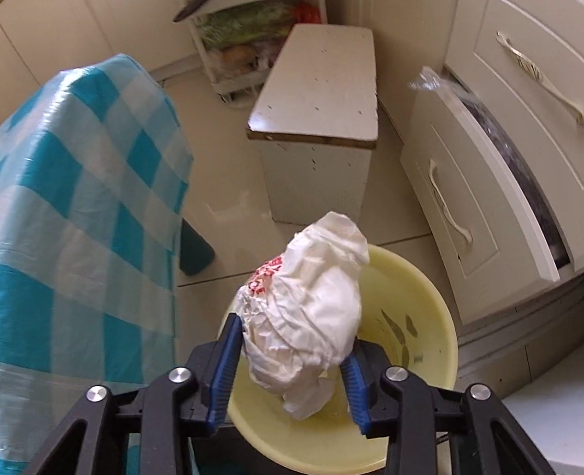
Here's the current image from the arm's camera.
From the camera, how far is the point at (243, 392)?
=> About 23.1 cm
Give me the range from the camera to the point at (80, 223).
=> About 18.2 cm
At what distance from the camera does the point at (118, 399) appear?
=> About 6.4 cm
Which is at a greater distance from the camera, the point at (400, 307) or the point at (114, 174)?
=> The point at (400, 307)
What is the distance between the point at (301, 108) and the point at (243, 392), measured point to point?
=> About 34.5 cm
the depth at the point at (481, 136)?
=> About 26.3 cm
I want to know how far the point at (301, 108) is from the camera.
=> About 35.6 cm
